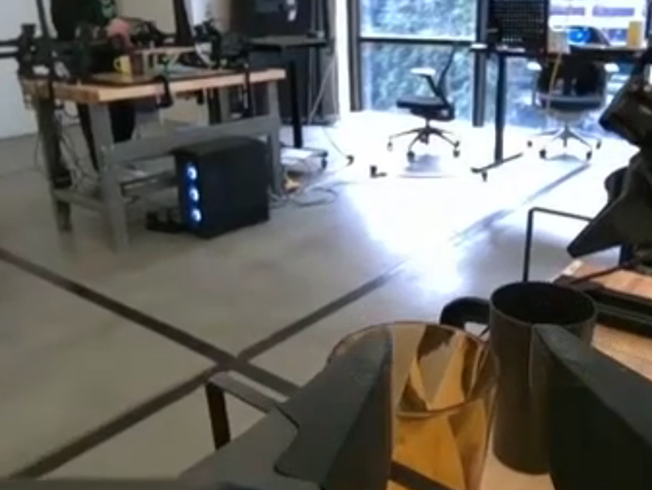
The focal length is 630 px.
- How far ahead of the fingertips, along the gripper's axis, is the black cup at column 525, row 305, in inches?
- 13.4 inches forward.
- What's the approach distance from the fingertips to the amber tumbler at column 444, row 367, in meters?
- 0.219 meters more.
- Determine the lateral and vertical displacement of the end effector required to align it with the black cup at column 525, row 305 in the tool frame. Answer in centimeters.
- In the tool frame, pointing the fingers straight at the black cup at column 525, row 305 calls for a shift of 8.4 centimeters right and 15.1 centimeters down.
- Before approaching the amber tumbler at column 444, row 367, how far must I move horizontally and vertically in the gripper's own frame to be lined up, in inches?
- Move the gripper 0.5 inches right and 5.2 inches down.
